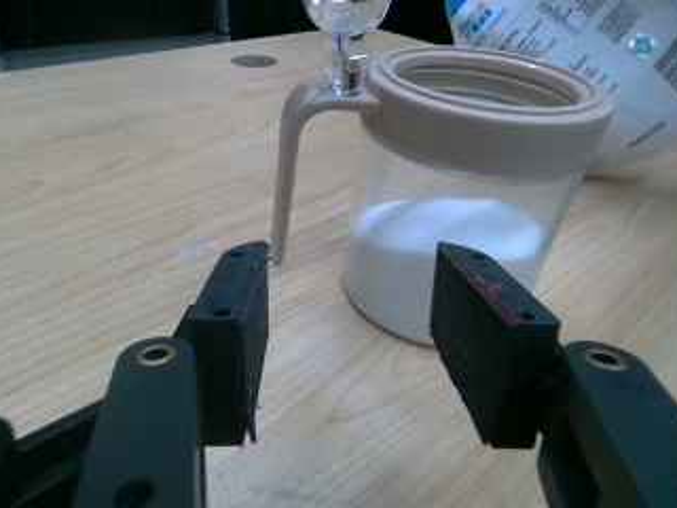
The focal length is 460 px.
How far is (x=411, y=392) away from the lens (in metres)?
0.17

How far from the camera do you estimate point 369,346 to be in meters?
0.18

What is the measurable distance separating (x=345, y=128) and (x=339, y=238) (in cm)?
14.7

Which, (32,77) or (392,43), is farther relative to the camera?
(392,43)

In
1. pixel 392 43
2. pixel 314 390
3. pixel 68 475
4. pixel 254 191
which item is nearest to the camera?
pixel 68 475

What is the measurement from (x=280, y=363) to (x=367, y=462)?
4.7 centimetres

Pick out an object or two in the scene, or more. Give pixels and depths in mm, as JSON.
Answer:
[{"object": "jar", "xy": [466, 191], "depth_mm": 142}]

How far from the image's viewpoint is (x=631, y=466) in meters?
0.05

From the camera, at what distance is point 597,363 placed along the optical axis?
0.07m

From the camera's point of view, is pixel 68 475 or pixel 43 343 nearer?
pixel 68 475

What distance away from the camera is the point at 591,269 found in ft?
0.77

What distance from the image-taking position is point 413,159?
14.2 centimetres

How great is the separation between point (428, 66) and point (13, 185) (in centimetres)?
23.4

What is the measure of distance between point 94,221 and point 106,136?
0.360ft

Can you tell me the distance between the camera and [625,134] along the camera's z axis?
288 millimetres

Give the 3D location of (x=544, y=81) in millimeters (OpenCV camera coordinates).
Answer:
(74, -62, 169)

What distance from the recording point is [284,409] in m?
0.15

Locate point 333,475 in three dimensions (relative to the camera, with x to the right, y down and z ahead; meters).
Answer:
(-0.002, 0.066, 0.138)
